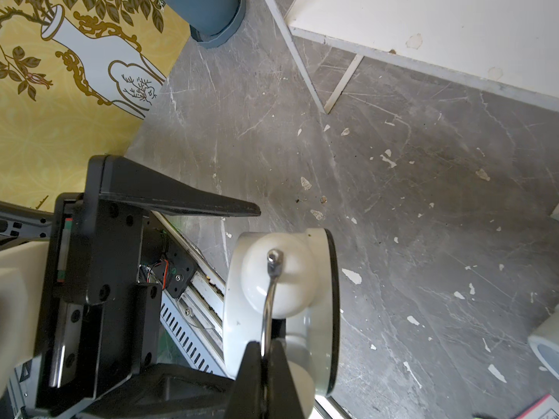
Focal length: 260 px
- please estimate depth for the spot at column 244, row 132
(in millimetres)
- The camera is 458 millimetres from the spot at column 244, row 132.
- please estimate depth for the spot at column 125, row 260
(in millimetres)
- The camera is 129 millimetres from the spot at column 125, row 260.
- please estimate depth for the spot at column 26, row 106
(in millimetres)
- The camera is 471 millimetres from the spot at column 26, row 106.
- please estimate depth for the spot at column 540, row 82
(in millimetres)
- The camera is 172 millimetres from the spot at column 540, row 82.
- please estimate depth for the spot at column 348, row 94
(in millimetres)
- The camera is 397 millimetres from the spot at column 348, row 94.
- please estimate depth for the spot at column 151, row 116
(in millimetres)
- The camera is 573 millimetres from the spot at column 151, row 116.
